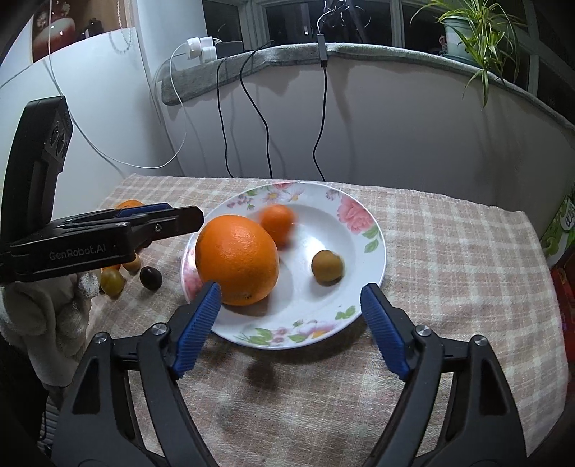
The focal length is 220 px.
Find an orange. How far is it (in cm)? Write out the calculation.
Pixel: (278, 219)
Endpoints: (268, 206), (289, 234)
Span in the image = sqrt((289 - 268)^2 + (234 - 206)^2) = 35 px
True span: about 3.2 cm
Depth = focal length * true span / span in the image = 220 * 3.2 / 35 = 20.1 cm
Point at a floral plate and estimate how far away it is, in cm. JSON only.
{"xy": [302, 311], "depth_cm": 15.8}
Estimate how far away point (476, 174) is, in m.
0.352
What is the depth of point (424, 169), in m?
0.401
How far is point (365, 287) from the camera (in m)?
0.110
